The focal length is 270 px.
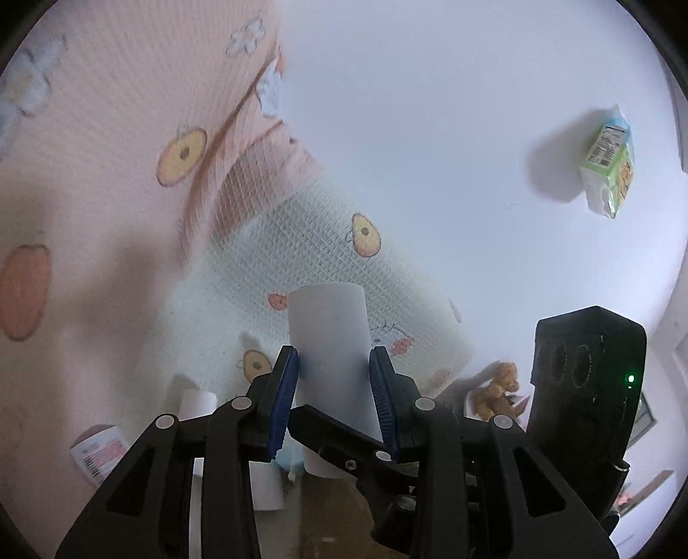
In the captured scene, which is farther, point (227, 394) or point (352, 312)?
point (227, 394)

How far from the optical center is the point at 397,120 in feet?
1.196

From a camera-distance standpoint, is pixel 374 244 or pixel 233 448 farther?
pixel 374 244

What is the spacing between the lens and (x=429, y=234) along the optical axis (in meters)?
0.481

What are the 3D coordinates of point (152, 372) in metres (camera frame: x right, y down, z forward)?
(-0.215, 0.096, 0.239)

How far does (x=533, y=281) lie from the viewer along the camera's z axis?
56.1 cm

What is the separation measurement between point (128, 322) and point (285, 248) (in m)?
0.229

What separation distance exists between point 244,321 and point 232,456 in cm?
34.9

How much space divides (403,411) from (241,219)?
1.048 feet

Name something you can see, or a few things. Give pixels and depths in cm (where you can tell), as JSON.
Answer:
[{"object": "white desk", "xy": [452, 129], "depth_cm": 36.7}, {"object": "pink-and-white printed cloth", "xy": [129, 129]}, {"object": "green-white carton", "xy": [609, 164]}]

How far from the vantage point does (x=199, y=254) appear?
33.2cm

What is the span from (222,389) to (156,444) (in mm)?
272

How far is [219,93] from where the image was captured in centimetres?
21.8

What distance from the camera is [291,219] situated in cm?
33.9

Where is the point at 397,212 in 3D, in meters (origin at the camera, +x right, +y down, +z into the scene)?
(0.104, -0.135, 0.445)

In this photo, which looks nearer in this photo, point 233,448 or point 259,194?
point 233,448

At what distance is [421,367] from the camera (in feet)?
1.693

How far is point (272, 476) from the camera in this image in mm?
248
